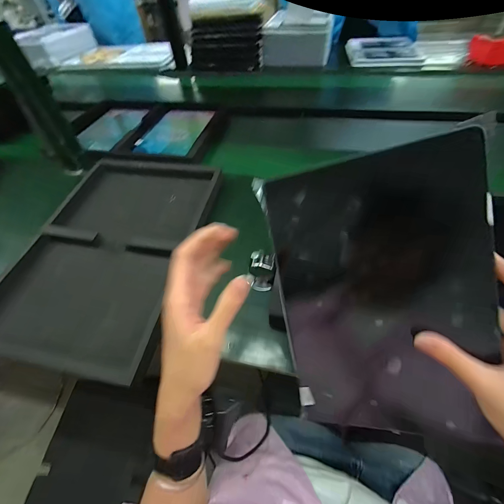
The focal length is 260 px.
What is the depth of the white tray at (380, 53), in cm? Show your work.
Endpoints: (346, 54), (423, 54)
Actual size ≈ 33.1 cm
Size in the image = 423 - 346 = 77 px
Distance = focal length · actual size / size in the image = 260 · 33.1 / 77 = 111.8 cm
